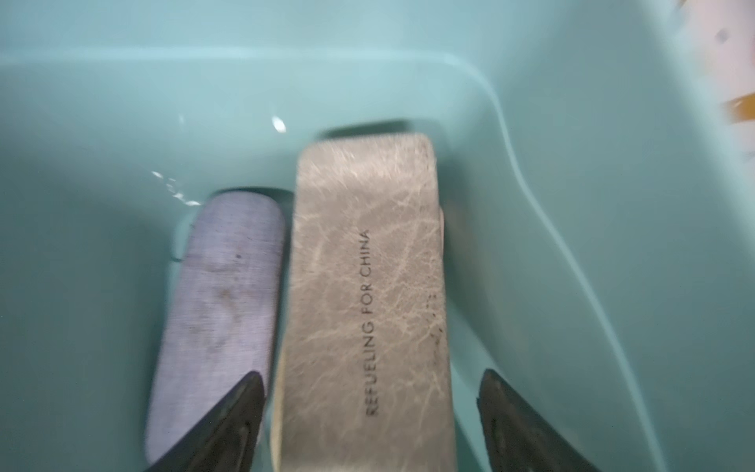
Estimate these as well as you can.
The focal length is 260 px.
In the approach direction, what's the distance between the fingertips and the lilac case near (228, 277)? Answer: ~69 mm
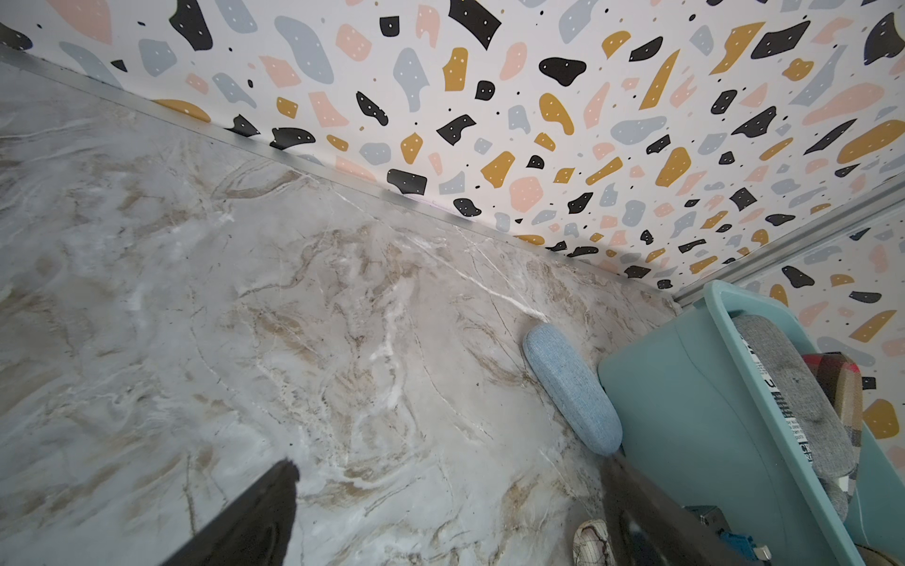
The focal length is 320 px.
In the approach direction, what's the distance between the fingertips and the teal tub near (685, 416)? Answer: ~178 mm
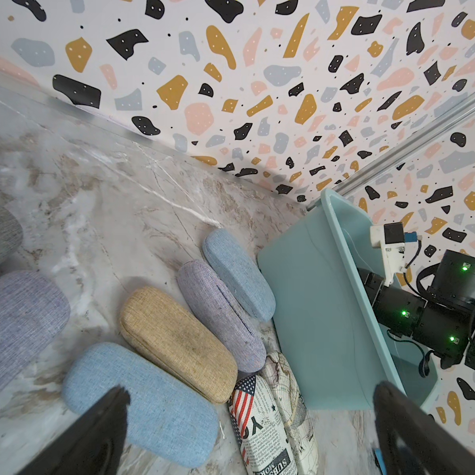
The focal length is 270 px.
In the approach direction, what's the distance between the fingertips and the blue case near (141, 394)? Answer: ~98 mm
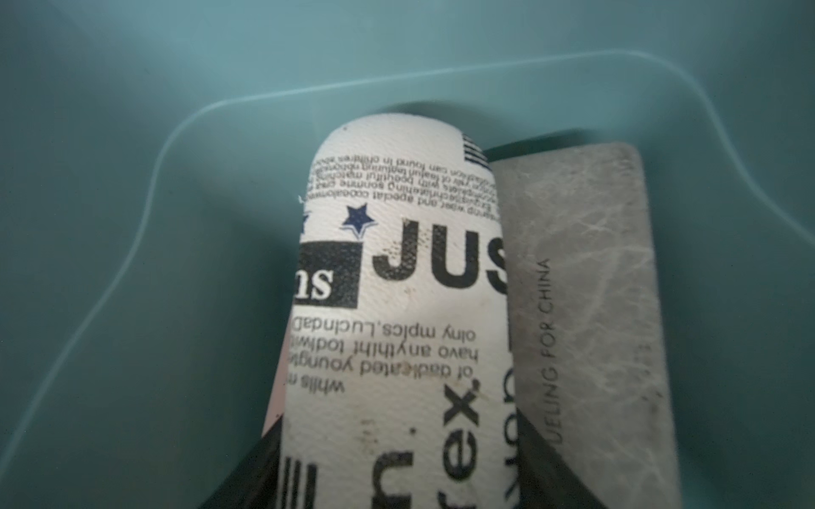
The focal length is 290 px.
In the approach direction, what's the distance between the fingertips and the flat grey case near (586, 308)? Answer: ~16 mm
